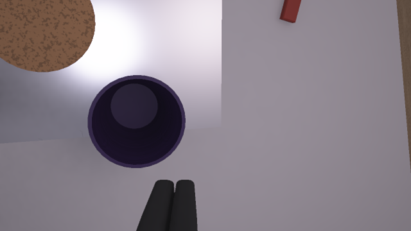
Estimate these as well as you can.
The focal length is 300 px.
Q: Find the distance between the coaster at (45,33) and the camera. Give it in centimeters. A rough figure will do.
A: That's 28 centimeters.
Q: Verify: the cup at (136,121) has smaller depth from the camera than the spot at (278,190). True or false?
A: True.
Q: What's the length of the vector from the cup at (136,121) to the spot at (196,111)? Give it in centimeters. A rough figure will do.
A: 7 centimeters
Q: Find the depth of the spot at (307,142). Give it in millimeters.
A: It's roughly 388 millimeters from the lens.
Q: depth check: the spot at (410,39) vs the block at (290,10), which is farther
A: That would be the spot at (410,39).
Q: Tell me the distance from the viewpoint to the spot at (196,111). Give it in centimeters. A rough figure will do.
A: About 34 centimeters.
